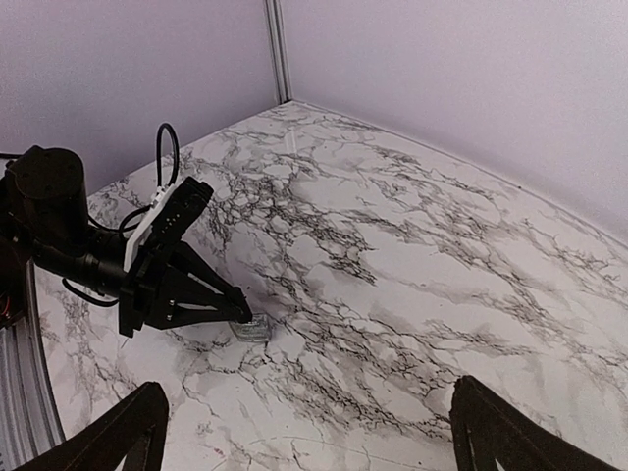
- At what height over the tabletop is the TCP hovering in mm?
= 199
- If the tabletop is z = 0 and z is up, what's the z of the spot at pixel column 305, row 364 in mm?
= 0
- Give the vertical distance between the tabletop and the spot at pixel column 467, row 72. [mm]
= 153
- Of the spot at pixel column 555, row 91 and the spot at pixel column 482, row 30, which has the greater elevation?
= spot at pixel column 482, row 30
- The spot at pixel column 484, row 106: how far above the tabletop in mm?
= 101
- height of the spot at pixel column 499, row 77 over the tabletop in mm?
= 160
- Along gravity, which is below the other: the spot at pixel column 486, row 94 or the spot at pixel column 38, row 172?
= spot at pixel column 486, row 94
